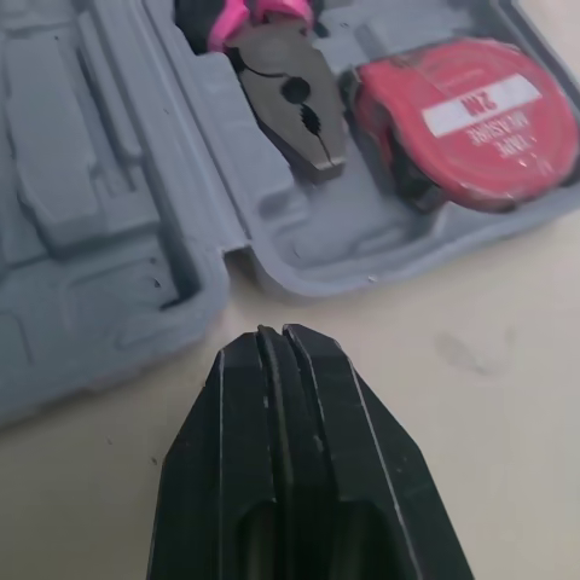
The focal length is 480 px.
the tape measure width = 5.4 centimeters
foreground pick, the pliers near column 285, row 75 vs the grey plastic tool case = The grey plastic tool case
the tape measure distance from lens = 13.1 centimeters
